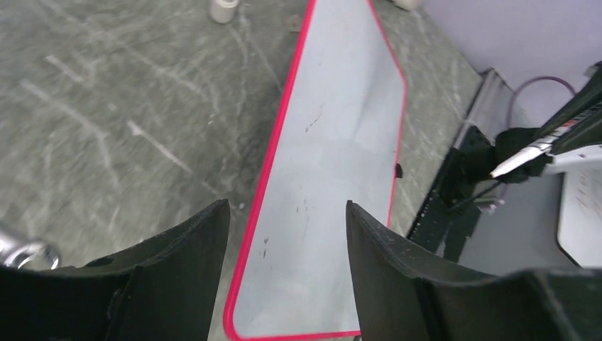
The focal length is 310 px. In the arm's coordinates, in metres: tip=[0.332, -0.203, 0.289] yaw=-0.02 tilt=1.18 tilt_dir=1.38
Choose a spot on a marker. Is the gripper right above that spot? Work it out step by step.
Marker: at (540, 147)
Spot straight below the gripper: (245, 223)
Offset right in the image ≈ 0.198 m
Offset up in the image ≈ 0.058 m
Image right, in the arm's axes = (cos(yaw), sin(yaw)) = (cos(-0.02), sin(-0.02)) = (1.000, -0.020)
Image up, in the arm's axes = (-sin(yaw), cos(yaw)) = (0.020, 1.000)
Move = offset right × image right + offset up × image up = 0.198 × (1.000, -0.020) + 0.058 × (0.020, 1.000) = (0.199, 0.054) m
Goal = tip + move = (0.332, -0.203) + (0.199, 0.054) = (0.531, -0.149) m
Length of the move = √(0.199² + 0.054²) = 0.206 m
Lined up (within 0.02 m)? 0.206 ≥ 0.02, so no
